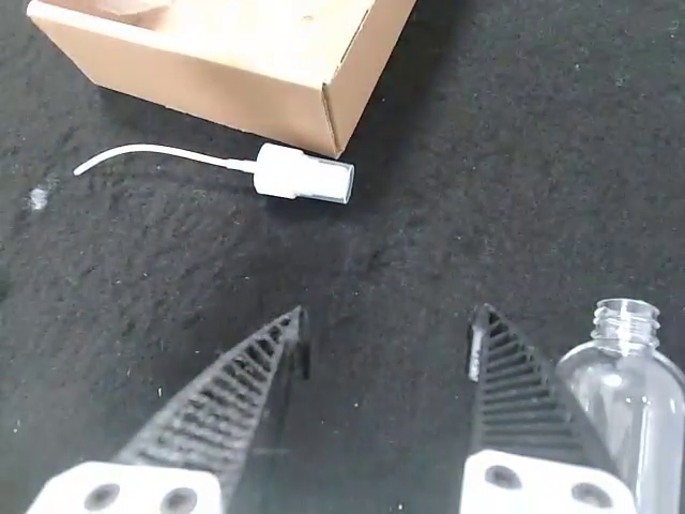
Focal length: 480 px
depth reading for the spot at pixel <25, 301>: 22.3 cm
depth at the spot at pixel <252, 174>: 23.1 cm
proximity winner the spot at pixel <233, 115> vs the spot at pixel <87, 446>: the spot at pixel <87, 446>
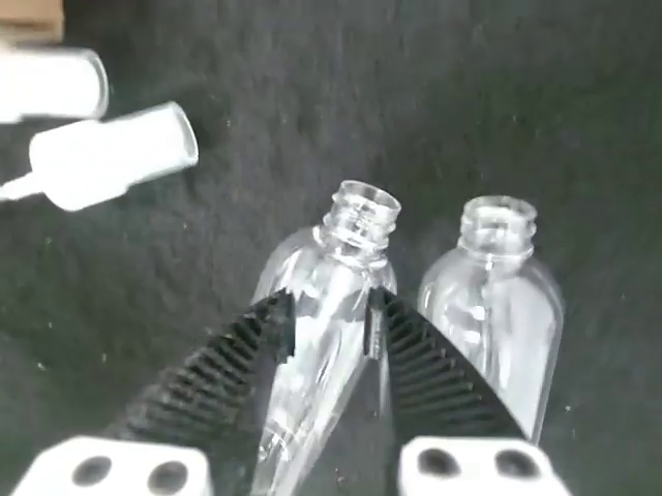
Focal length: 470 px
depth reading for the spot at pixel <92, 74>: 13.3 cm
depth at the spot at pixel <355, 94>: 13.9 cm
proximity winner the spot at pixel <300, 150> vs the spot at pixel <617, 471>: the spot at pixel <300, 150>
